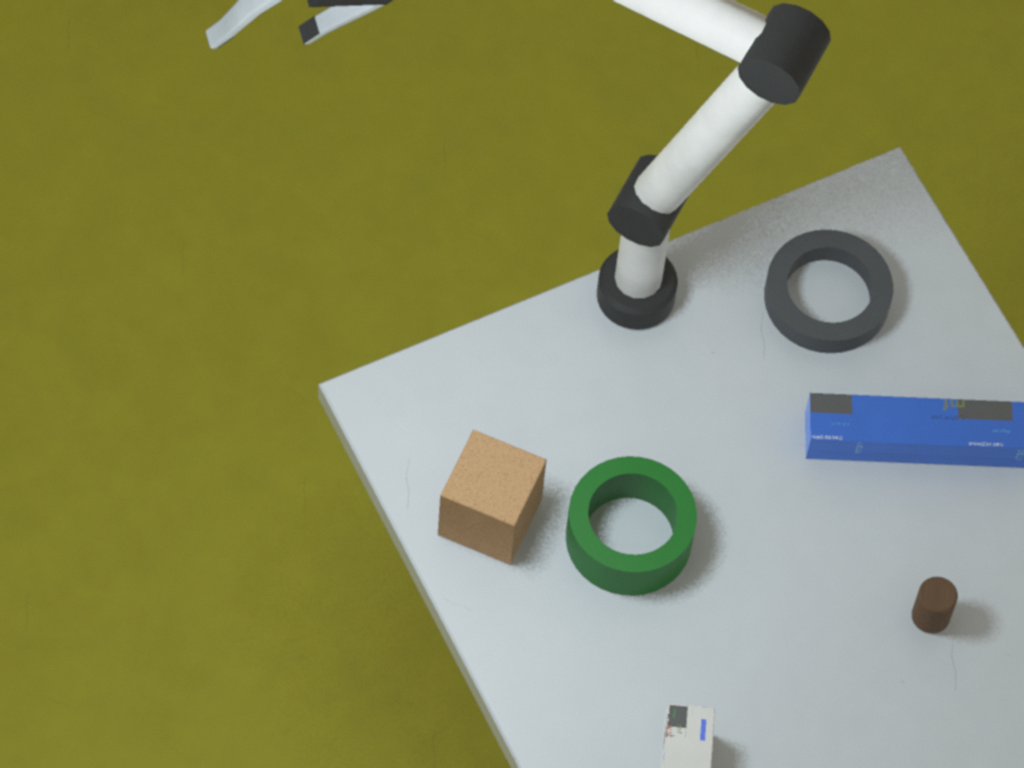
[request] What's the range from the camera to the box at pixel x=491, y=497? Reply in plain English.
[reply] I'd say 3.2 m.
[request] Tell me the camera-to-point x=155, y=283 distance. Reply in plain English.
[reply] Close to 4.4 m.
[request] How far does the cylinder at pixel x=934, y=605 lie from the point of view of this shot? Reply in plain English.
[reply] It's about 3.2 m away.
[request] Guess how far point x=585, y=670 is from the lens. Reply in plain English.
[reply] The camera is 3.2 m from point x=585, y=670.
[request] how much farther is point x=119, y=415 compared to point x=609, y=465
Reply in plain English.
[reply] Around 1.0 m deeper.
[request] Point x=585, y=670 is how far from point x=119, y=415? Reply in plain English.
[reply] Straight line: 1.2 m.
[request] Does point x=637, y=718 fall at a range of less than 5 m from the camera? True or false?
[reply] True.
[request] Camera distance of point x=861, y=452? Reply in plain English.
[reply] Looks like 3.3 m.
